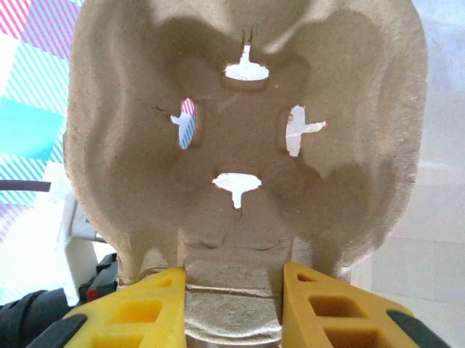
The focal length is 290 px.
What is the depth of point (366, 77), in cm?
8.7
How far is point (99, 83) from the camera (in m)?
0.082
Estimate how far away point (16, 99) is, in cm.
43.1
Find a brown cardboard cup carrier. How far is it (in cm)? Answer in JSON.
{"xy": [247, 130], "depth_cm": 12.1}
